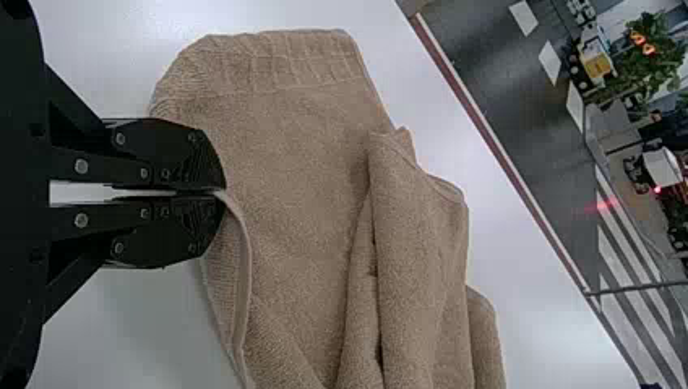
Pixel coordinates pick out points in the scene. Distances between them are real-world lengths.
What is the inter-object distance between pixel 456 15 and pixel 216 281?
160.09 inches

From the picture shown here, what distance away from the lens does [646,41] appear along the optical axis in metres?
7.044

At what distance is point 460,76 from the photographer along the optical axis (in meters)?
3.002

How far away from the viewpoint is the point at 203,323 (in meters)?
0.211

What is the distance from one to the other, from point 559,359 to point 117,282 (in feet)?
1.864

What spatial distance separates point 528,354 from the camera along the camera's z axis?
450 mm

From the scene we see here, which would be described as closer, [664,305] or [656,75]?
[664,305]

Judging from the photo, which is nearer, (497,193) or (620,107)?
(497,193)

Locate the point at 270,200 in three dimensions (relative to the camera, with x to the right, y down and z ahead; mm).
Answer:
(-57, 6, 270)

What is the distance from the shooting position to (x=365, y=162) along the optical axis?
0.358 meters

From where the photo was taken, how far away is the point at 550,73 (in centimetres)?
577.6

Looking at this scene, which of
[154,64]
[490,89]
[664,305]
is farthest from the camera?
[664,305]

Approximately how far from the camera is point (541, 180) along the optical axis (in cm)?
345.0

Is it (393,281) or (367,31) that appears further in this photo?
(367,31)

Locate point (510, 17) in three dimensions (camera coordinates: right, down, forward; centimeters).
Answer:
(253.0, -268.6, 530.5)

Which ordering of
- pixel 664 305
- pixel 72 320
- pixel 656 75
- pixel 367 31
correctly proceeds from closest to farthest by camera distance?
pixel 72 320
pixel 367 31
pixel 664 305
pixel 656 75

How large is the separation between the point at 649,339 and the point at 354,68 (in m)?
5.230

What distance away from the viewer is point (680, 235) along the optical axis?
7.092 meters

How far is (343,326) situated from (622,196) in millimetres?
7149

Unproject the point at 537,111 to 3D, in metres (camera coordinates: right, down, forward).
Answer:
(2.410, -1.022, 4.344)

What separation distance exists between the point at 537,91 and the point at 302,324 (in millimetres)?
5398

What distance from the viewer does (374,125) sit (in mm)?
391

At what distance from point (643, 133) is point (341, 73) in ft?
29.368
